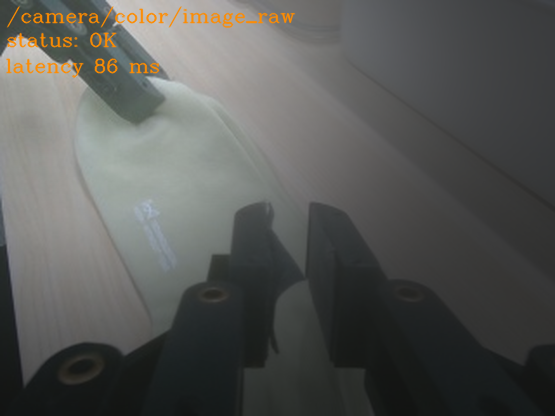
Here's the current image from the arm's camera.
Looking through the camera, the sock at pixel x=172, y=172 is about 20 centimetres away.
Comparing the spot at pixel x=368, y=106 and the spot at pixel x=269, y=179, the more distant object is the spot at pixel x=368, y=106.
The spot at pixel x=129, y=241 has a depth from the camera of 18 centimetres.
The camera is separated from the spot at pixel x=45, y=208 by 19 centimetres.
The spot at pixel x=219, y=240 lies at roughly 17 centimetres from the camera.
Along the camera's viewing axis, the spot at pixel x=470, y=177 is 20 centimetres out.
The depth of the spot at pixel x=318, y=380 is 12 centimetres.
